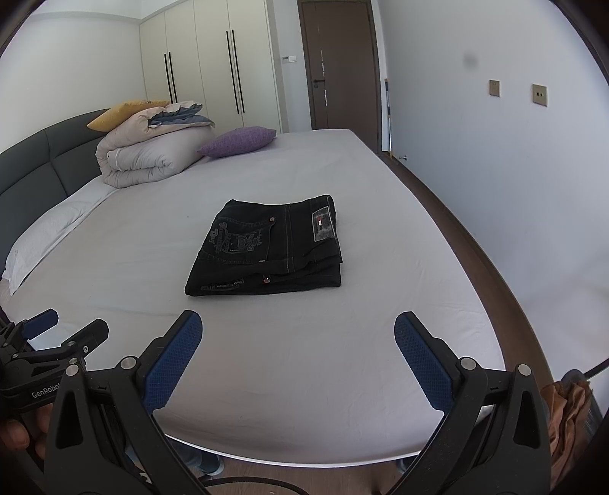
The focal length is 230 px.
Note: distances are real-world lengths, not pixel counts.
line length the spot at pixel 362,366 to the spot at pixel 296,150 - 1.008m
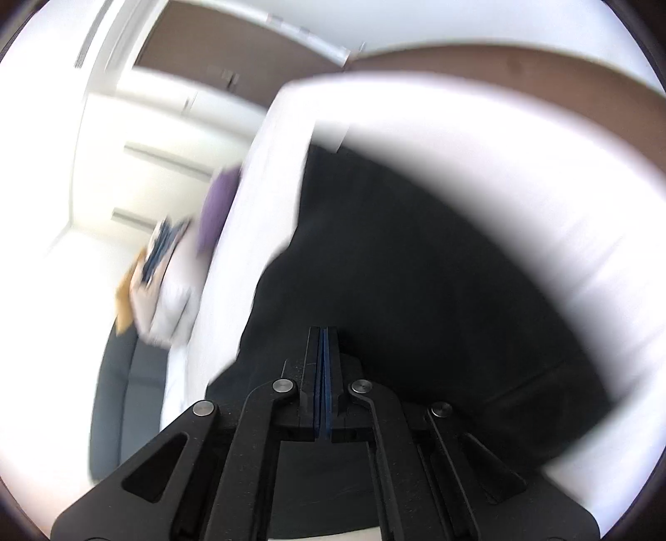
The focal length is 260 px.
line length the spot at pixel 113,233 to the spot at pixel 147,208 - 0.549m
